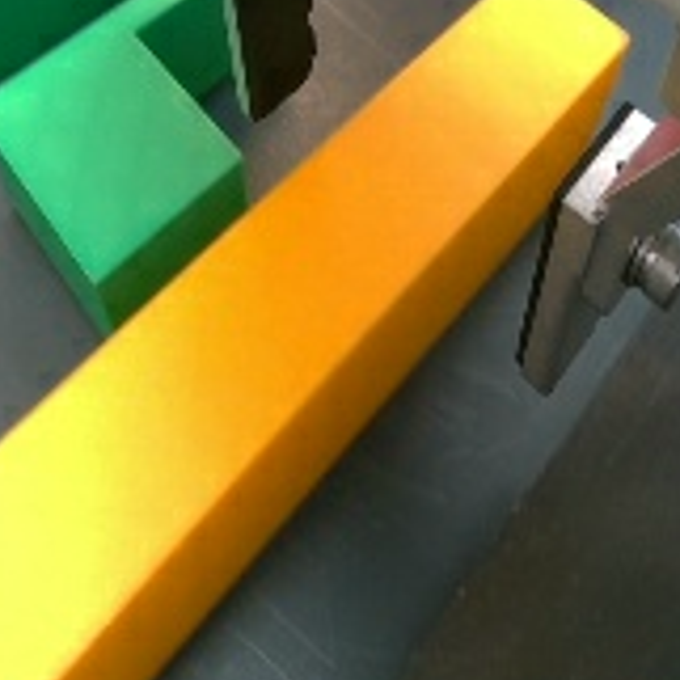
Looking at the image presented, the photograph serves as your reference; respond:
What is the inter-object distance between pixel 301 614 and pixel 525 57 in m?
0.124

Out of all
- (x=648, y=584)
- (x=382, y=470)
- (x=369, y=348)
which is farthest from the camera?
(x=382, y=470)

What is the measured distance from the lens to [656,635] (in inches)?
4.32

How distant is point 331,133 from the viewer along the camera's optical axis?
0.216m

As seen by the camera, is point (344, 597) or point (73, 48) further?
point (73, 48)

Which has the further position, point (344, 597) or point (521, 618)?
point (344, 597)

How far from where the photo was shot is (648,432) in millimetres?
145

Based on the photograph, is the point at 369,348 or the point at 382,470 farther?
the point at 382,470

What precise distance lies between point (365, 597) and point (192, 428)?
0.053 m

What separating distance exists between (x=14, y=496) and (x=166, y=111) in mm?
86

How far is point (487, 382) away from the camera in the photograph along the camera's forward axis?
0.179 m

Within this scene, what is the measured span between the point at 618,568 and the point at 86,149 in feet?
0.476

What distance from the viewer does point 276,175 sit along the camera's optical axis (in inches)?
8.20

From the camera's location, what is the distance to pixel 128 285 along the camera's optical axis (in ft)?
0.534

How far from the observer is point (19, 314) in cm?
18.6

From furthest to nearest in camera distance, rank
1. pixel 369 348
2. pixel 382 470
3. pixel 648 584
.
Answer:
pixel 382 470, pixel 369 348, pixel 648 584

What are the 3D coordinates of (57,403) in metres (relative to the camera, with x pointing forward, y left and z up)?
(0.134, 0.057, -0.010)

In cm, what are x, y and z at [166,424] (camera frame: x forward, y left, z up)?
(13.3, 3.4, -1.3)

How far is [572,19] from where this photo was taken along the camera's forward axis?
185mm

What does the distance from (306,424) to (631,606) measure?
68 millimetres

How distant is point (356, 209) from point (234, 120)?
80 millimetres

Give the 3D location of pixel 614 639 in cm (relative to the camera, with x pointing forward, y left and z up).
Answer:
(11.4, -4.9, -4.0)

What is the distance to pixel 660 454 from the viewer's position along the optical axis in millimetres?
138
